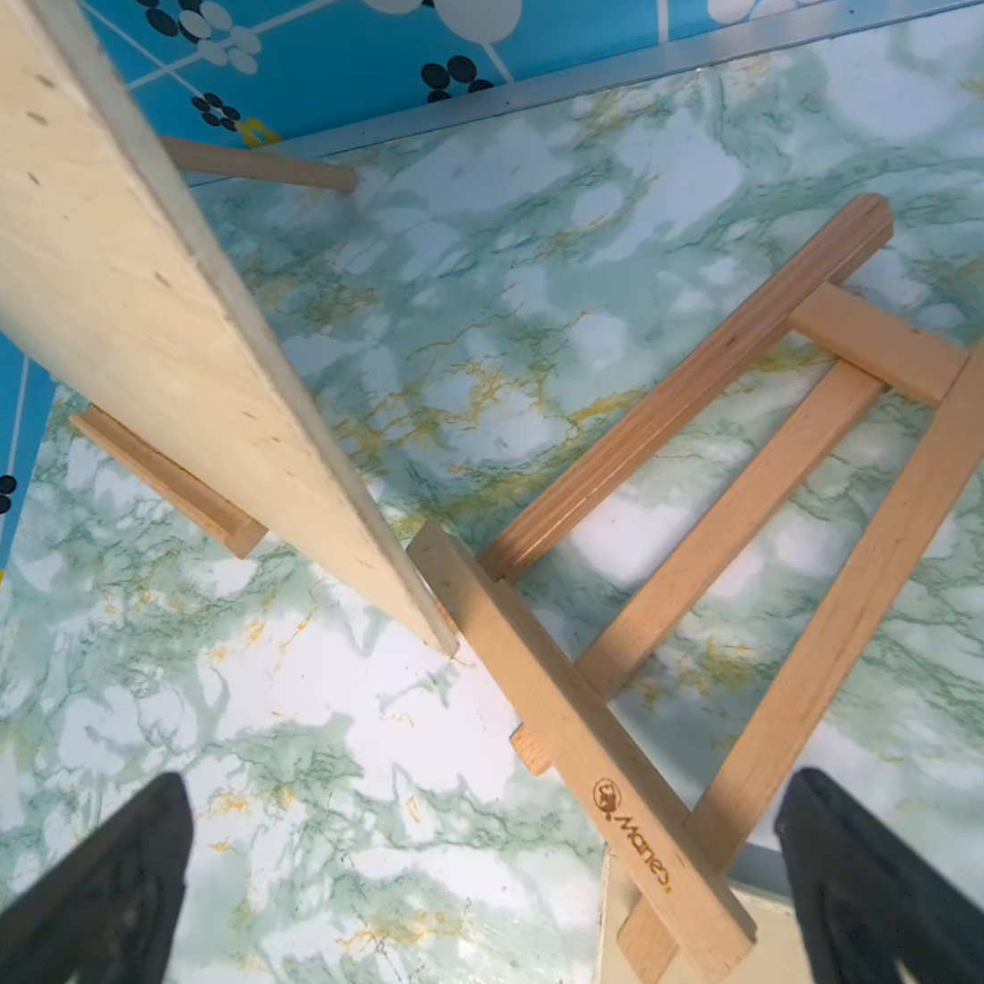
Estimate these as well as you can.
Question: Estimate how far from the lens the easel seen at (673, 846) is. (Unit: centimetres) Round it. Leave out the unit.
Answer: 20

Question: Do we move right or left to line up with the easel seen at (673, 846)?
Answer: right

